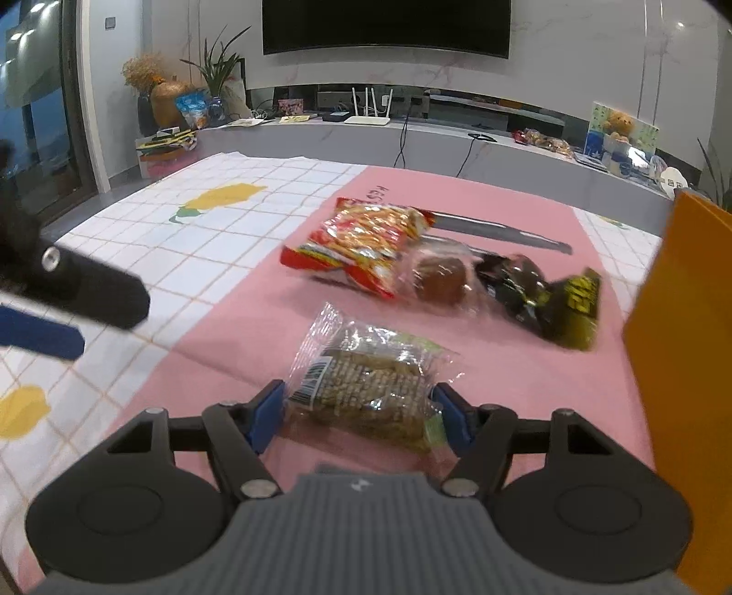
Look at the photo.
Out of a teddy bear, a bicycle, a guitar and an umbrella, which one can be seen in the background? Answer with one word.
Teddy
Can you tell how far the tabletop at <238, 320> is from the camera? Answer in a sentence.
Its depth is about 20.5cm.
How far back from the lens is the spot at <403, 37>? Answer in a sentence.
It's roughly 114.5cm from the lens.
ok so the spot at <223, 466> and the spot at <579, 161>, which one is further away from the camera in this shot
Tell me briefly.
The spot at <579, 161>.
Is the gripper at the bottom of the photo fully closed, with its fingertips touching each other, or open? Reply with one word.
Open
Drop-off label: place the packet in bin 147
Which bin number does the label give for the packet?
Bin 147
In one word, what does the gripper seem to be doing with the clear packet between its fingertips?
Grasping
